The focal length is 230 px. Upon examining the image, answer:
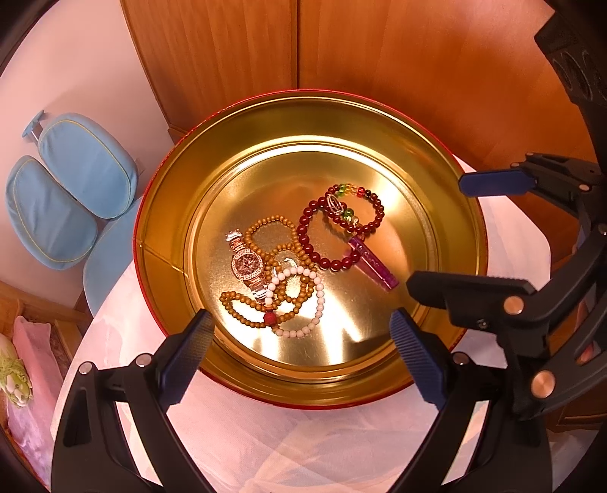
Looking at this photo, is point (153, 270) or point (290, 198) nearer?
point (153, 270)

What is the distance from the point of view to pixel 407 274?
8.09 inches

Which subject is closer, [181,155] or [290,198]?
[181,155]

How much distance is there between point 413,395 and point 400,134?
0.256 metres

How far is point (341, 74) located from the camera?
1.101 feet

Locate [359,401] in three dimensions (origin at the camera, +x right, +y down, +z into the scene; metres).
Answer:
(0.029, 0.077, 0.096)

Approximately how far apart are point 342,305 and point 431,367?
0.129 m

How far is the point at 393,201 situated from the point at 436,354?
0.639 feet

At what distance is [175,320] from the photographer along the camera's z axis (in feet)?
0.457

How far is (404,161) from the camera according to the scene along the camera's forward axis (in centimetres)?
22.7

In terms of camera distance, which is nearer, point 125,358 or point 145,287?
point 145,287

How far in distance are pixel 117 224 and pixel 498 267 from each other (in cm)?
93.0

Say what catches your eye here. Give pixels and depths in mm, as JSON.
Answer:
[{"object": "tall wooden wardrobe", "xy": [303, 49], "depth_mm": 323}]

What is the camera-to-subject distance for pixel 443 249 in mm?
204

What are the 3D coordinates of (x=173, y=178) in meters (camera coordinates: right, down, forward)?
(-0.113, -0.062, 0.177)

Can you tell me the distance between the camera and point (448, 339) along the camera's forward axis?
11.9 cm

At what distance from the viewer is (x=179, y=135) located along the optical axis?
0.867 metres

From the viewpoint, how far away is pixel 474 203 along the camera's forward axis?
0.146 metres
